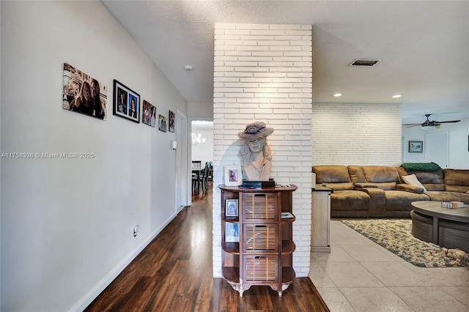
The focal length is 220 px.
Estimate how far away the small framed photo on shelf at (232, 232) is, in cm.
215.4
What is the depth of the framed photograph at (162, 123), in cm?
359.0
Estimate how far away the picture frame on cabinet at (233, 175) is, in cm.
212.1
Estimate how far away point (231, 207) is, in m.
2.07
